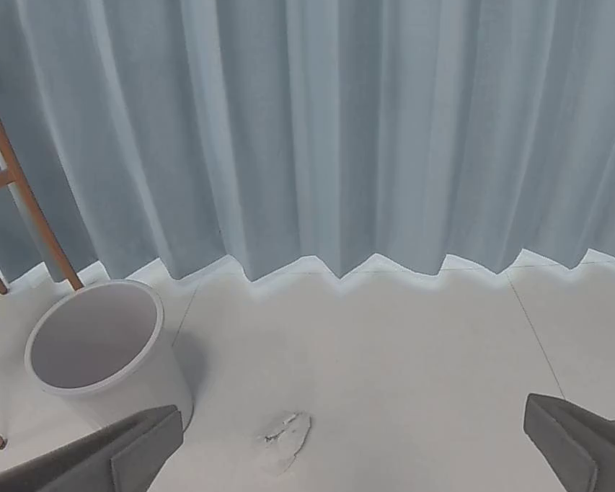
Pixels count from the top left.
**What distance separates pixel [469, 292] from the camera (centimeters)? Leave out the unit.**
78

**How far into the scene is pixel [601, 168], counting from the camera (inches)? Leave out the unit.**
24

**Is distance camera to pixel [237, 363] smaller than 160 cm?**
Yes

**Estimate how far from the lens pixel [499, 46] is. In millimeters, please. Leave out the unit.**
534

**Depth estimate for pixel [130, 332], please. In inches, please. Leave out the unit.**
27

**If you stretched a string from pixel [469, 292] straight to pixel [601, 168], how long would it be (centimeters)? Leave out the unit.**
39

